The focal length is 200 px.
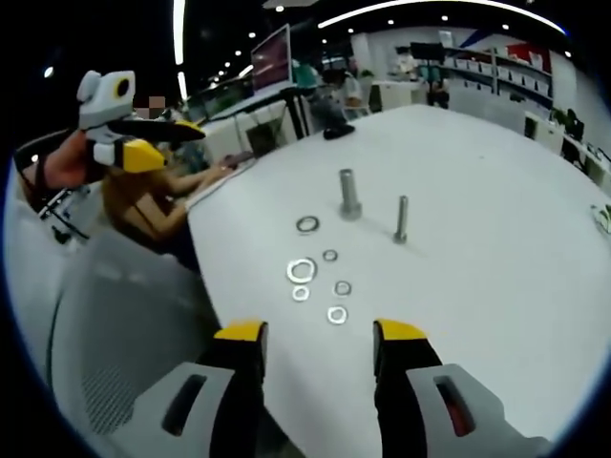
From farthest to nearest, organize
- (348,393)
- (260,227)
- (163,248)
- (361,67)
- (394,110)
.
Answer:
(361,67)
(394,110)
(163,248)
(260,227)
(348,393)

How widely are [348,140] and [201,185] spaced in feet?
1.706

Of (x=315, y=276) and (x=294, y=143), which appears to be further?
(x=294, y=143)

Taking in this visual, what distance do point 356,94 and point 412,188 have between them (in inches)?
77.18

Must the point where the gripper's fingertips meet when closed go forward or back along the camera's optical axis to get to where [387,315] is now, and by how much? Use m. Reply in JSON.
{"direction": "forward", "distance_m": 0.042}

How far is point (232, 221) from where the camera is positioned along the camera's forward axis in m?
0.336

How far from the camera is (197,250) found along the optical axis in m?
0.302

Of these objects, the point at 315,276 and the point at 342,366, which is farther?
the point at 315,276

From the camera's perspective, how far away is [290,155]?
0.509 m

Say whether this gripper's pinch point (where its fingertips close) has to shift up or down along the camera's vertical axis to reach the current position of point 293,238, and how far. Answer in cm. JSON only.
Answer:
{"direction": "up", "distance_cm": 5.5}

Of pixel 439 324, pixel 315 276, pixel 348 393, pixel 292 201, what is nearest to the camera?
pixel 348 393

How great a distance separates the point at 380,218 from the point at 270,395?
0.243 meters

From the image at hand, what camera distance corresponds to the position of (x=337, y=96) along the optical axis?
71.40 inches

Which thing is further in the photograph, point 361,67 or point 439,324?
point 361,67

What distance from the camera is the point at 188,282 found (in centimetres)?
27.5

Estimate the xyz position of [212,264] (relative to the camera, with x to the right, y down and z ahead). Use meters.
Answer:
(-0.146, 0.046, 0.268)

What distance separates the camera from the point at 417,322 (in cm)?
15.3

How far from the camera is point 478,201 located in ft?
0.788

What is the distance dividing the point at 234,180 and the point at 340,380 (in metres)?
0.477

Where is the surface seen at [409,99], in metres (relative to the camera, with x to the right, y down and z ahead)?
(1.537, -2.129, 2.442)

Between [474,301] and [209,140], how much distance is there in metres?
2.293

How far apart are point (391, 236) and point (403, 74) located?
4.358 metres

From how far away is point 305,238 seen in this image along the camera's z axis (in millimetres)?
267

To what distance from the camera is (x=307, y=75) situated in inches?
61.80

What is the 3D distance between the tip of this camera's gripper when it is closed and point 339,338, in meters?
0.053

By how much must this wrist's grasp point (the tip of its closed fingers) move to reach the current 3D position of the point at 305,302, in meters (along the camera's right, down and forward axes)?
(-0.012, 0.009, 0.072)

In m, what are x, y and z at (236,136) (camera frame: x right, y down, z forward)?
(-0.790, -0.998, 1.825)
